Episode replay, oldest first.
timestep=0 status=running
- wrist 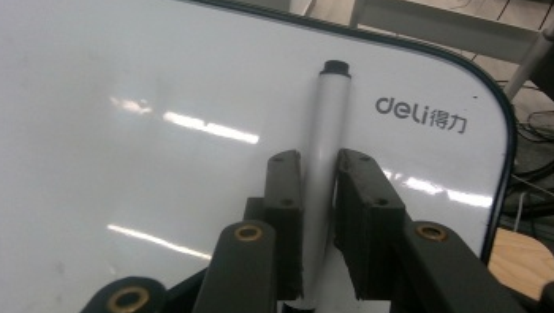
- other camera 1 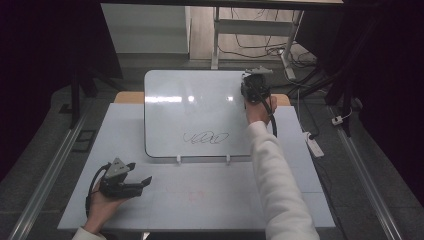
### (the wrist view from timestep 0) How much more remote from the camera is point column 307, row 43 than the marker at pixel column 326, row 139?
roughly 0.025 meters

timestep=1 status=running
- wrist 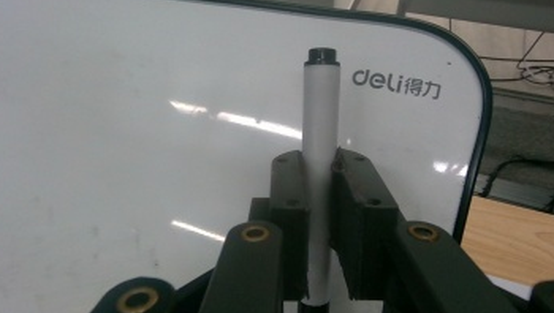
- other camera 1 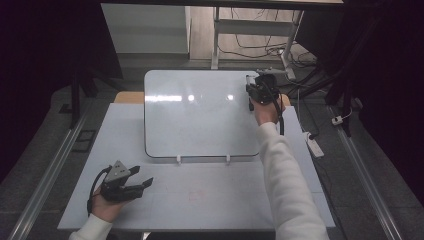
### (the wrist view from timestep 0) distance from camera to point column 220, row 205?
roughly 0.116 meters

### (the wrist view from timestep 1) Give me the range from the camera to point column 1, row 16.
roughly 0.167 meters

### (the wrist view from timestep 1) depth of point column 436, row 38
roughly 0.115 meters

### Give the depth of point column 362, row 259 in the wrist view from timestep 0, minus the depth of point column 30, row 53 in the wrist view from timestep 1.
-0.087 meters

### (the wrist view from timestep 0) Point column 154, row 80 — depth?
roughly 0.122 meters

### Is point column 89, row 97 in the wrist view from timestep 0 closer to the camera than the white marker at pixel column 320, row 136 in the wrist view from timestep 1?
no

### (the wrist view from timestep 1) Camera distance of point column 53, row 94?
roughly 0.157 meters

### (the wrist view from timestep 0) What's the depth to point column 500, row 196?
roughly 0.106 meters

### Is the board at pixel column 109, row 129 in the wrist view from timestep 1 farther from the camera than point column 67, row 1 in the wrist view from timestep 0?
yes

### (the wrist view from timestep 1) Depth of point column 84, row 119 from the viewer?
roughly 0.152 meters

